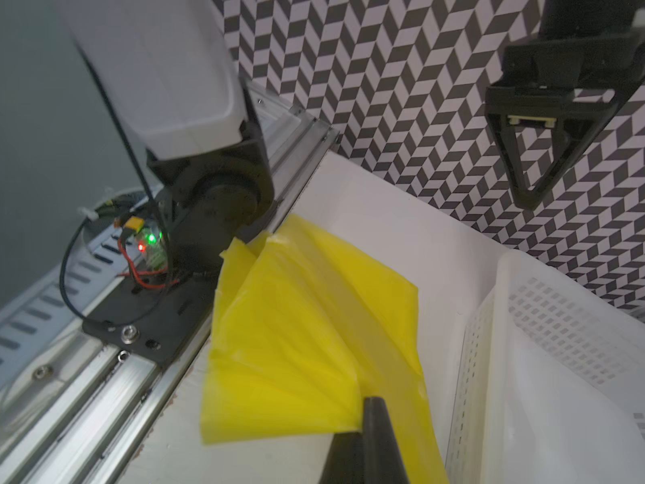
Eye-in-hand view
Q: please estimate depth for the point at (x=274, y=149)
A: Around 17.0 inches.
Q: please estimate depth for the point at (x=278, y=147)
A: Around 17.2 inches.
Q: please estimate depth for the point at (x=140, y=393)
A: Around 8.5 inches.
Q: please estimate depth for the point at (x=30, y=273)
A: Around 9.4 inches.
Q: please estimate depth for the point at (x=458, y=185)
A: Around 18.8 inches.
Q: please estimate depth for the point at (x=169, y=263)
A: Around 9.6 inches.
